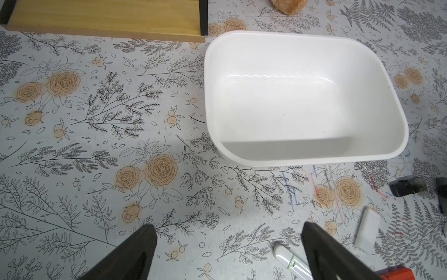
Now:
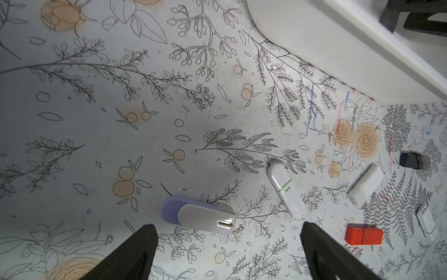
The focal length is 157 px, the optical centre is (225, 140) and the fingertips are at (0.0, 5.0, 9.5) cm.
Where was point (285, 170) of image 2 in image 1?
[287, 247]
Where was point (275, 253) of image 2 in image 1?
out of view
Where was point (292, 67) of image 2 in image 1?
[263, 169]
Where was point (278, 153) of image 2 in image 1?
[276, 236]
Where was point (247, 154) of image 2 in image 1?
[253, 247]
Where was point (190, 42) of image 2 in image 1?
[195, 190]
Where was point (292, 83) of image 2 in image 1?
[267, 180]
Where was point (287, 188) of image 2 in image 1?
[293, 263]
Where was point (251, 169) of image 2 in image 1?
[260, 257]
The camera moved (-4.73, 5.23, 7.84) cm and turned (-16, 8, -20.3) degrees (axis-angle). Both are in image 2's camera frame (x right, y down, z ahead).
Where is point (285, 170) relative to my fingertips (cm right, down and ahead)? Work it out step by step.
In image 1: (287, 247)
Lens distortion: small
With the camera's turn undone = (287, 247) rotated by (16, -8, 20.3) degrees = (230, 199)
Shift in x = 230 - 285 = -55 px
Pixels from centre = 230 - 225 = 5 px
Depth = (focal length * move right - pixels from centre * move ahead) / shift = (157 * (-4.73) - 5 * 7.84) / (-55) = (-742.61 - 39.2) / (-55) = -781.81 / (-55) = 14.2 cm
Right of the camera ≈ 5.5 cm
Down from the camera ≈ 2.5 cm
Offset = (right, down, depth) - fingertips = (5.5, 2.5, 14.2) - (0.0, 5.0, 9.5) = (5.5, -2.5, 4.7) cm
Between the fingers? no
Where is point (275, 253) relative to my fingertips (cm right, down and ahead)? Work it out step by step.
In image 1: out of view, so can't triangulate
Depth by eye ≈ 15.2 cm
Right of the camera ≈ 4.8 cm
Down from the camera ≈ 10.3 cm
Offset = (right, down, depth) - fingertips = (4.8, 10.3, 15.2) - (0.0, 5.0, 9.5) = (4.8, 5.3, 5.7) cm
Between the fingers? no
